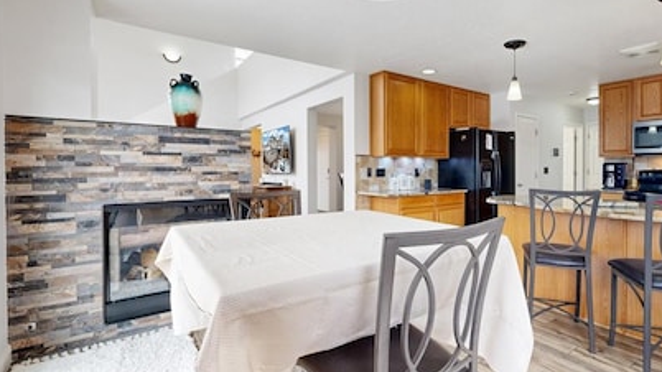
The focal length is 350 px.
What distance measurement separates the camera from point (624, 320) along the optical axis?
2.02m

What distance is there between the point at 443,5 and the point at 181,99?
2.08m

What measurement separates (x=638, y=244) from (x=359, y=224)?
1830mm

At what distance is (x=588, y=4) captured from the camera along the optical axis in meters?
2.08

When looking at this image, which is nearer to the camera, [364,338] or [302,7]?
[364,338]

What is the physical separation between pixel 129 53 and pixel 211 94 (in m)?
1.44

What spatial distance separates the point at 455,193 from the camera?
455 centimetres

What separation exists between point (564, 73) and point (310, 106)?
354cm

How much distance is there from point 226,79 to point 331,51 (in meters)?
4.51

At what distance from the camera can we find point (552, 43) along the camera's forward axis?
285cm

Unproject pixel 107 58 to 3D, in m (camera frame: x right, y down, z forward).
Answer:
(-3.30, -2.01, 6.18)

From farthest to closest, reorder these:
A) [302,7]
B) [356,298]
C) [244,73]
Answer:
[244,73]
[302,7]
[356,298]

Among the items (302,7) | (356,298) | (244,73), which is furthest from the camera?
(244,73)

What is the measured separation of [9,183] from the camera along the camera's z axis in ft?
7.91

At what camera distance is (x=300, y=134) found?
5935 mm

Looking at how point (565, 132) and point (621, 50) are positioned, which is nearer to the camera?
point (621, 50)

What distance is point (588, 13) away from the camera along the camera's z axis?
2217mm

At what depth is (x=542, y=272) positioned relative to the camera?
2571mm

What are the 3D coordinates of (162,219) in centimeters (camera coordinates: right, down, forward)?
(-113, 23, 281)

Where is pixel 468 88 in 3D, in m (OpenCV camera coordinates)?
(2.05, -1.44, 4.76)

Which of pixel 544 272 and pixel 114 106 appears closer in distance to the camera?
pixel 544 272

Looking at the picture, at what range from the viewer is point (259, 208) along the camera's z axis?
2.71 meters

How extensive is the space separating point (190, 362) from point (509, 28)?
127 inches
